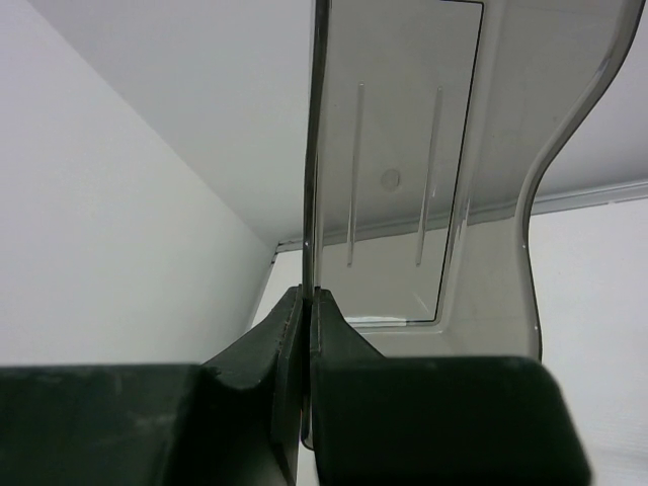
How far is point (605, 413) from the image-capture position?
1.610ft

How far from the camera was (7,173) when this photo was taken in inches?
24.99

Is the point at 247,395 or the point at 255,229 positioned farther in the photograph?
the point at 255,229

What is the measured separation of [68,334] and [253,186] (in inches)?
19.09

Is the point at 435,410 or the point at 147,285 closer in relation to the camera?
the point at 435,410

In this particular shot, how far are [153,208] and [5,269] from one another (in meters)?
0.29

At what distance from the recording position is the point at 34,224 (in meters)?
0.66

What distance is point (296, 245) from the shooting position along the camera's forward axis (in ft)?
3.25

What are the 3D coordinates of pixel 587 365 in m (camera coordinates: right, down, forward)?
(0.352, 0.164, 0.532)

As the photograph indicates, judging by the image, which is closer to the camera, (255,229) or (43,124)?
(43,124)

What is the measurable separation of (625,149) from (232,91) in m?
0.69

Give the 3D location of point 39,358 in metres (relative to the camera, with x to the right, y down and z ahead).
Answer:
(-0.476, 0.191, 0.650)

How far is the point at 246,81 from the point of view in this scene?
71.8 centimetres

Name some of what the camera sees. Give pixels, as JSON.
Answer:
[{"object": "tray", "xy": [405, 182]}]

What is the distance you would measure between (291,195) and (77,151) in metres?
0.44

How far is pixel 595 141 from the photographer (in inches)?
25.52

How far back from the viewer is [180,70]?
2.390 feet

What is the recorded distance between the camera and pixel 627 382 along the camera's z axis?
499 mm
